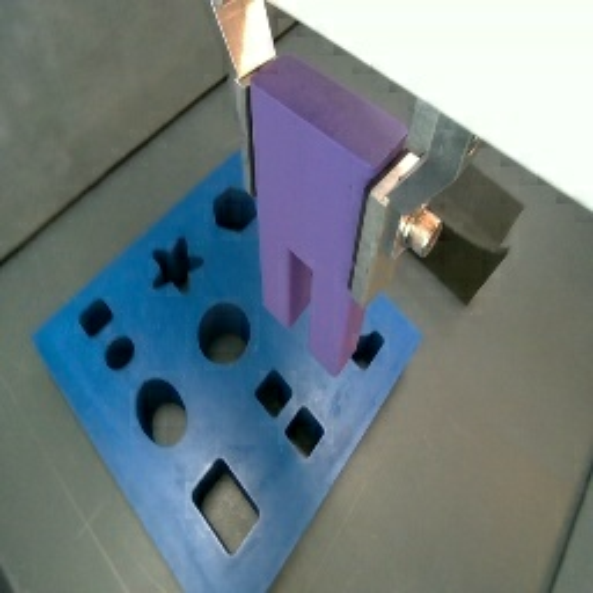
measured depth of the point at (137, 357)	28.6 centimetres
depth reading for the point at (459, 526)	30.5 centimetres
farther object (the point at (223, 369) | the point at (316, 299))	the point at (223, 369)
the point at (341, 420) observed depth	28.1 centimetres
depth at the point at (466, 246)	34.8 centimetres
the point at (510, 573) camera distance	29.5 centimetres
